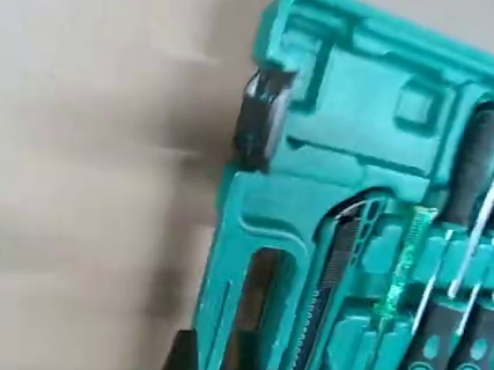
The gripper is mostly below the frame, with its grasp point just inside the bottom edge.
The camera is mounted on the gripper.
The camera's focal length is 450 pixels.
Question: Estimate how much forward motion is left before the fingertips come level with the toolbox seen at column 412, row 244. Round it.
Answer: 5 in along the approach axis.

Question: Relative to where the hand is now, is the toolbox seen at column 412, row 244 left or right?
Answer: Right, I think.

